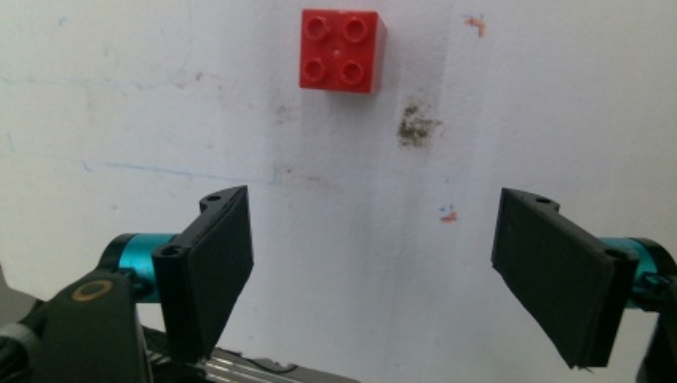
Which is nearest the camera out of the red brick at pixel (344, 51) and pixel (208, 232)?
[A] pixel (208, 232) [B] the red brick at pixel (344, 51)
[A]
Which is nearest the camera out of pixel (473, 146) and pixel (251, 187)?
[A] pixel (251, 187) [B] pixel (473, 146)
[B]
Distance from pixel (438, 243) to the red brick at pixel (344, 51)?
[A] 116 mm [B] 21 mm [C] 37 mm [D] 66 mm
[A]
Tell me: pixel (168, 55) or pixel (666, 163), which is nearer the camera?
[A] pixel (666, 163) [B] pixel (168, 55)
[A]
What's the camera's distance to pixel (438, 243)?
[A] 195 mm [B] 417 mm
[A]
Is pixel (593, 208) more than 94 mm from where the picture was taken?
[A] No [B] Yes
[B]
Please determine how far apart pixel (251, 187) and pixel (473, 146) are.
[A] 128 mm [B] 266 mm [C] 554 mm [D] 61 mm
[A]
